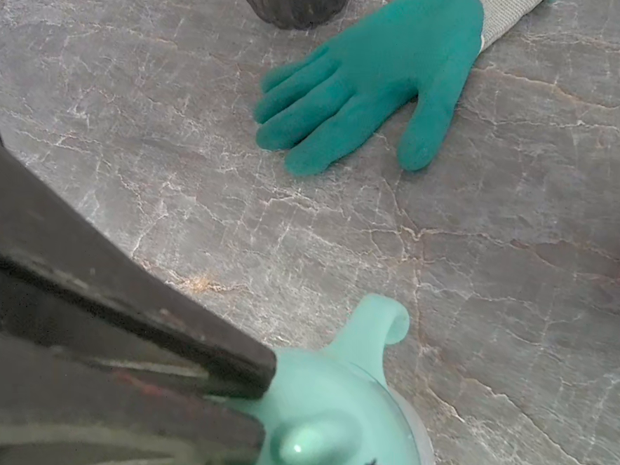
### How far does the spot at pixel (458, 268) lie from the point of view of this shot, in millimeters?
293 mm

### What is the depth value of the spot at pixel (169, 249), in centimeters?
34.2 cm

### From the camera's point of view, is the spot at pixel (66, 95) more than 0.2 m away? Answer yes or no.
yes

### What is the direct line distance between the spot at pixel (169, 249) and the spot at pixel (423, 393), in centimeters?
19.7 cm

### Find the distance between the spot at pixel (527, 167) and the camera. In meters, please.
0.306 m

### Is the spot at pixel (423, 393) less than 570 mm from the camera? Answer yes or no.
yes

